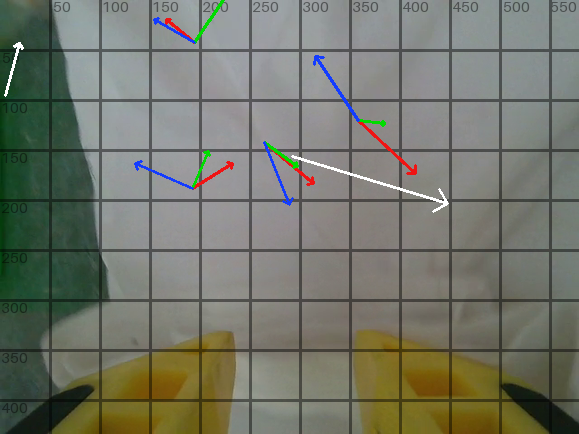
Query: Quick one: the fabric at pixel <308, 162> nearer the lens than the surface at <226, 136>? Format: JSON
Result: {"value": true}
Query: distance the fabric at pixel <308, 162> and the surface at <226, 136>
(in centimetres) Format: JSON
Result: {"value_cm": 4.7}
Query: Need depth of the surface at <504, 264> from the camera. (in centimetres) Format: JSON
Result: {"value_cm": 10.0}
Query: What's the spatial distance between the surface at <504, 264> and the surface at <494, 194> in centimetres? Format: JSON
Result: {"value_cm": 2.0}
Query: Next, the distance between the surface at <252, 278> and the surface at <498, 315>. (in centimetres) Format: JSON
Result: {"value_cm": 8.5}
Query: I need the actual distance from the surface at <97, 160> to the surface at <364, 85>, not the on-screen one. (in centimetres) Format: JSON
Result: {"value_cm": 16.0}
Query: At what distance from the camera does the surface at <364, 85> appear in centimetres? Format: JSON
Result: {"value_cm": 12.6}
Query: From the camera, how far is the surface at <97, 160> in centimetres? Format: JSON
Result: {"value_cm": 20.4}
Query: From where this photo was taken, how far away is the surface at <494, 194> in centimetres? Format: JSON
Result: {"value_cm": 10.2}
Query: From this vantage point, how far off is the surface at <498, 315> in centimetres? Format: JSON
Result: {"value_cm": 9.3}
